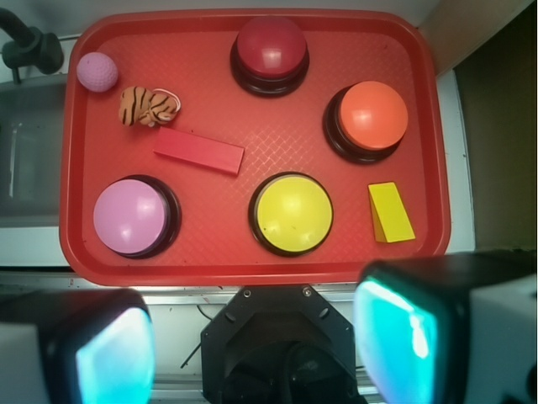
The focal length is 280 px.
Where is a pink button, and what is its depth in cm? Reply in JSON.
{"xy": [132, 216], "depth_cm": 25.7}
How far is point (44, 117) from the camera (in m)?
0.322
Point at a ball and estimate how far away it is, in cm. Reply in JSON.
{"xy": [97, 71], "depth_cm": 26.6}
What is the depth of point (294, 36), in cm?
27.8
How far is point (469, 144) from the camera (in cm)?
30.6
